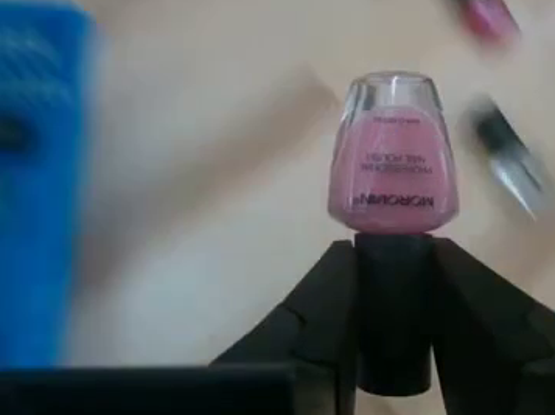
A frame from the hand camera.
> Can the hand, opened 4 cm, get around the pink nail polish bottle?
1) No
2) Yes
2
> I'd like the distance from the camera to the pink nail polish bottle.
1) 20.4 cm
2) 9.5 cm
2
